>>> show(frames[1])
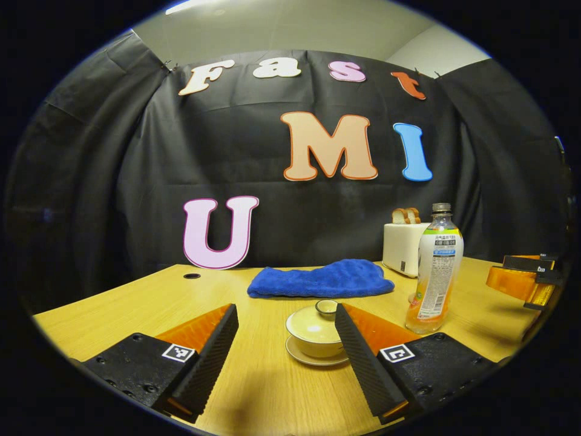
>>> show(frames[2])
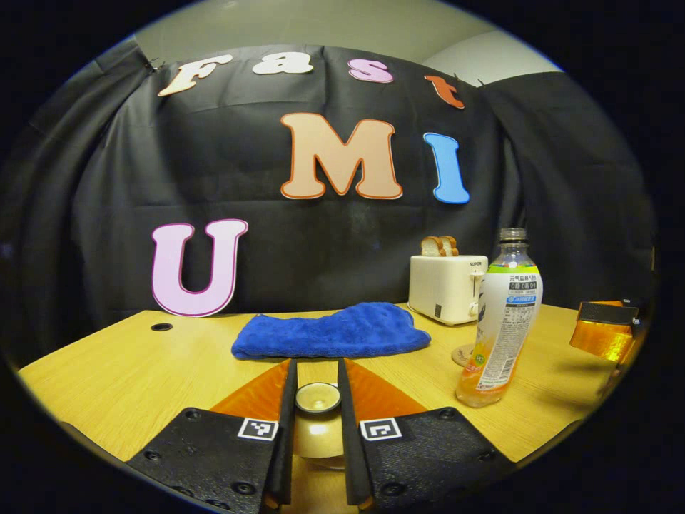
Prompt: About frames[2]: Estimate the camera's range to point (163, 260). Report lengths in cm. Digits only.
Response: 46.7

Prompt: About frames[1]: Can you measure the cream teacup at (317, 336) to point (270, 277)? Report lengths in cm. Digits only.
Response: 28.8

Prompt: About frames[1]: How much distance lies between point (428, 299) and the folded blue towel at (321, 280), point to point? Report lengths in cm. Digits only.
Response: 25.0

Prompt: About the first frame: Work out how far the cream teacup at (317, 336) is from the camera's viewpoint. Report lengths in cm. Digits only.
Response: 14.6

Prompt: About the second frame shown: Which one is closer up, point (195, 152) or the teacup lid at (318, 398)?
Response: teacup lid at (318, 398)

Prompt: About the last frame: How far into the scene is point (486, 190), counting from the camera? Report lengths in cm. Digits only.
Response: 71.0

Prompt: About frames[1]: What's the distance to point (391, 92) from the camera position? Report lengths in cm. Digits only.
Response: 66.7

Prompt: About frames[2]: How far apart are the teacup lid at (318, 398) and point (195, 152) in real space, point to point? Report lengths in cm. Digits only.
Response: 71.2

